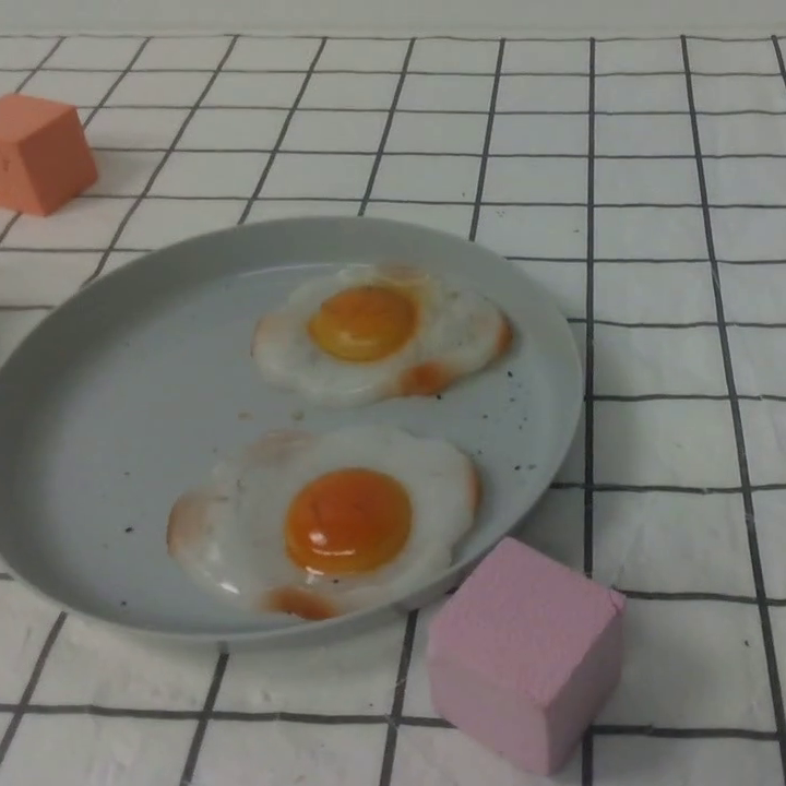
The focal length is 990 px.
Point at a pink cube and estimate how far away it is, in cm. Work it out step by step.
Position in the image: (524, 656)
Edge pixels: (472, 737), (575, 572)
Apparent size = √((575 - 472)² + (737 - 572)²) = 195 px
True size ≈ 4.7 cm
Distance = focal length · true size / apparent size = 990 · 4.7 / 195 = 23.9 cm
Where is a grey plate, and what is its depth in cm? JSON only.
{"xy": [126, 396], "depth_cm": 33.1}
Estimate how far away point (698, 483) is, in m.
0.301
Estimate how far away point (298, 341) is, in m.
0.341
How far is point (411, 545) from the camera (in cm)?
27.8
